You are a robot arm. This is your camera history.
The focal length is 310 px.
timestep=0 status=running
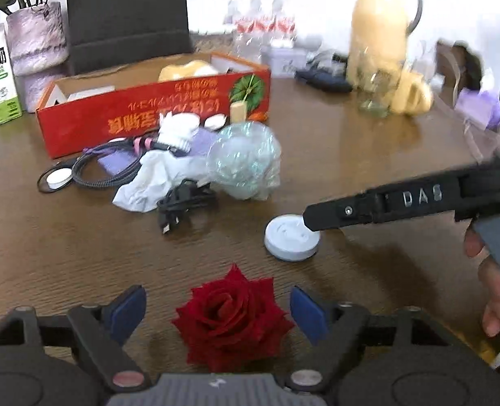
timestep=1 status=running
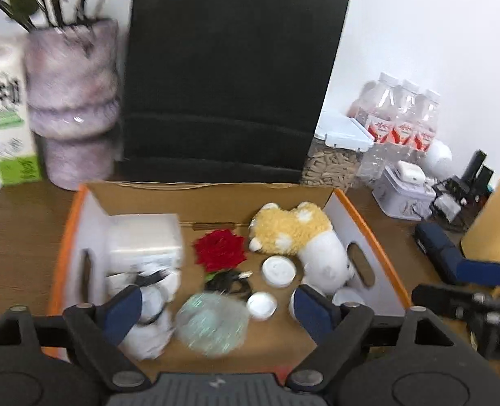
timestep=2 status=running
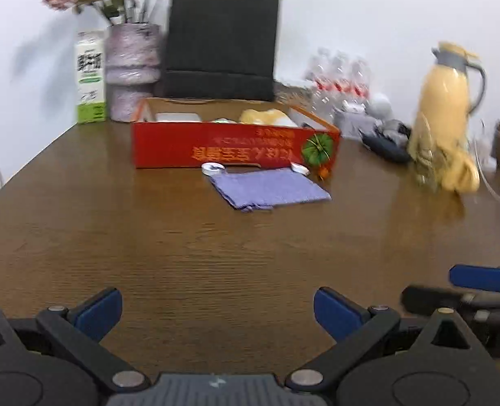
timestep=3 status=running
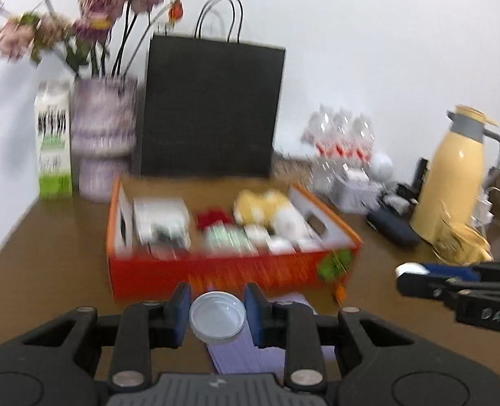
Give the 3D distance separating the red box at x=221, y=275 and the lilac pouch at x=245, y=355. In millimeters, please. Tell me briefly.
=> About 98 mm, straight-line.
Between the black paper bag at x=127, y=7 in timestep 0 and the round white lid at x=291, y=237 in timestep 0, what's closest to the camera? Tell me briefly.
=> The round white lid, it seems.
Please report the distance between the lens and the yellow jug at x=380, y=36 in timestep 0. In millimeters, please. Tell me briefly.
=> That's 542 mm.
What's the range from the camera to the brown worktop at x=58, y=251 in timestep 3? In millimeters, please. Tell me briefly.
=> Depth: 374 mm.
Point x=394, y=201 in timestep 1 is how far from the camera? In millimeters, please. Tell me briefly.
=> 501 mm.
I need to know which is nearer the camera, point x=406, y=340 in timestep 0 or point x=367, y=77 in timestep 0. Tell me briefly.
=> point x=406, y=340 in timestep 0
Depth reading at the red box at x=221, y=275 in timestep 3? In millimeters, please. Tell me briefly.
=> The depth is 337 mm.
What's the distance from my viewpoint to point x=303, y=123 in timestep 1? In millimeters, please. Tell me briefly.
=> Roughly 393 mm from the viewpoint.
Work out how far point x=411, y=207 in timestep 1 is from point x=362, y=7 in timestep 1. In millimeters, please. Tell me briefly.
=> My estimate is 358 mm.
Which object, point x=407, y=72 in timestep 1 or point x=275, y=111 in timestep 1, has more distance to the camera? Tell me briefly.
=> The farther one is point x=407, y=72 in timestep 1.
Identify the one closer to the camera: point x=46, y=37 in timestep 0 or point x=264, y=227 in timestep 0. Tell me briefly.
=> I'd say point x=264, y=227 in timestep 0.
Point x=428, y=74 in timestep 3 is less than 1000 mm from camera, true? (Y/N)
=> Y
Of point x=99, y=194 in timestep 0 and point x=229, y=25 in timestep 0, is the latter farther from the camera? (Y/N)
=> Y
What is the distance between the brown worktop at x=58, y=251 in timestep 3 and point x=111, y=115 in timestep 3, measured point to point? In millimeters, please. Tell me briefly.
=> Close to 254 mm.
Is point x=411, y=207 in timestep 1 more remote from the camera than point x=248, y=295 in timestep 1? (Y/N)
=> Y
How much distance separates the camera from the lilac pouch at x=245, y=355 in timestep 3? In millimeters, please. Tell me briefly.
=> The camera is 275 mm from the lilac pouch at x=245, y=355 in timestep 3.
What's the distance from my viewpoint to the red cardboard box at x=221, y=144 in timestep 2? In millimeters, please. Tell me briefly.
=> The depth is 434 mm.
